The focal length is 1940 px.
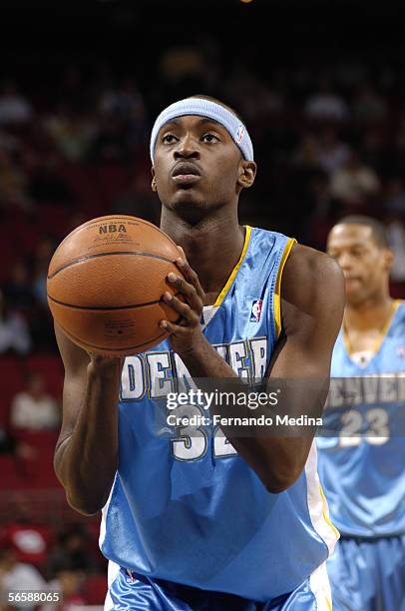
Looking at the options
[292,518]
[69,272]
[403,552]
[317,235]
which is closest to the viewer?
[69,272]

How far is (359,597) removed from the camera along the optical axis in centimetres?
976

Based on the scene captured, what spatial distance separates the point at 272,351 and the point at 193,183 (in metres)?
0.55

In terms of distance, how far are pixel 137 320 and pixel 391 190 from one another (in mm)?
20761

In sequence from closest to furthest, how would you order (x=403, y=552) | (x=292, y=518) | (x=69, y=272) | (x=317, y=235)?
(x=69, y=272), (x=292, y=518), (x=403, y=552), (x=317, y=235)

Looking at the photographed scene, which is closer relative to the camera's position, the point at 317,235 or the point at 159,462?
the point at 159,462

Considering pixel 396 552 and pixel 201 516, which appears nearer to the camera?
pixel 201 516

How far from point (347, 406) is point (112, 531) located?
419 cm

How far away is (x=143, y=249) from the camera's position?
484cm

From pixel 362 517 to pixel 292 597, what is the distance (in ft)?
13.3

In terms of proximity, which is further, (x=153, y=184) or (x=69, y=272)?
(x=153, y=184)

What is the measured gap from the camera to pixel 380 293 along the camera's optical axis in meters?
10.8

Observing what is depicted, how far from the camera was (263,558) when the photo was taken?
5.58 meters

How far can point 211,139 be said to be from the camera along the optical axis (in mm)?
6004

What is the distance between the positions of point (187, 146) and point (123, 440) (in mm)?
896

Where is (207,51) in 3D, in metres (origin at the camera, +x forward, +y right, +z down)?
(31.58, 0.09, -4.13)

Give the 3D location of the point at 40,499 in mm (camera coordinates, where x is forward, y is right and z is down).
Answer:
(14484, -1209, 1447)

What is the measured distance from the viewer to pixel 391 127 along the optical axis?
29094 millimetres

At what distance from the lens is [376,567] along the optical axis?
31.9 feet

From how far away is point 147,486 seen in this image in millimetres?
5676

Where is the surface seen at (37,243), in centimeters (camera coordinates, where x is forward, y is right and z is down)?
(2209, -188, -71)

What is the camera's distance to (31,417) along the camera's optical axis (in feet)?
57.6

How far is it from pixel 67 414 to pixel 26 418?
12.0 meters
